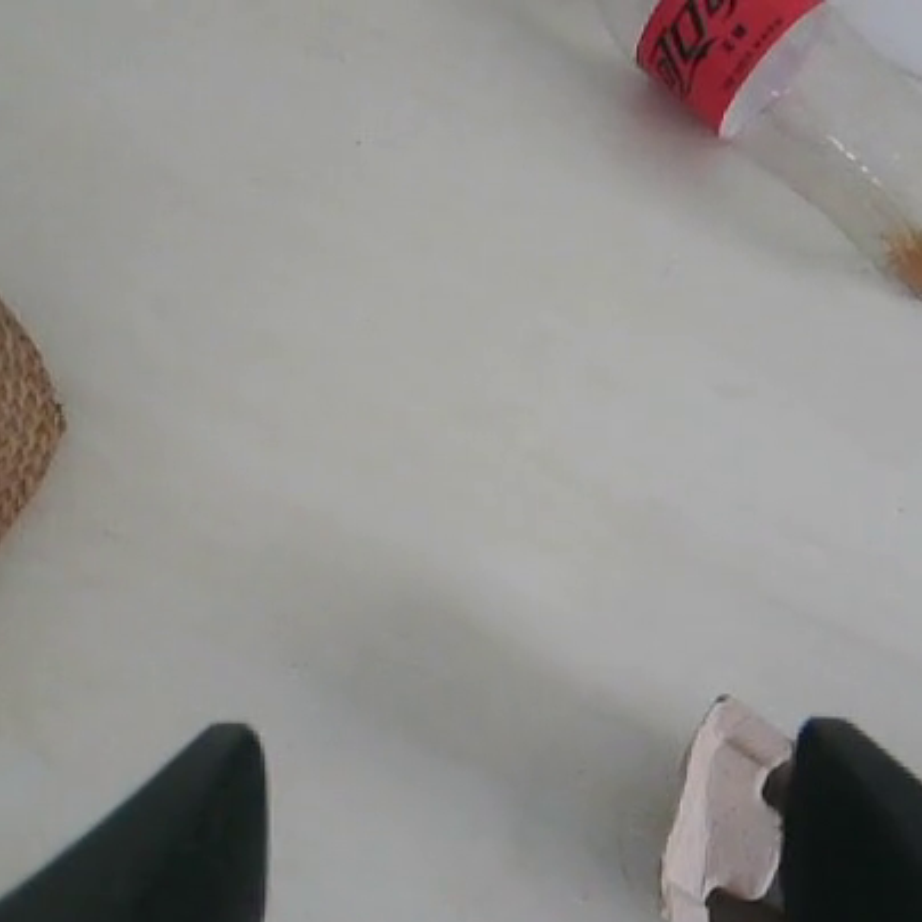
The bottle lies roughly 43 centimeters from the fingertips.
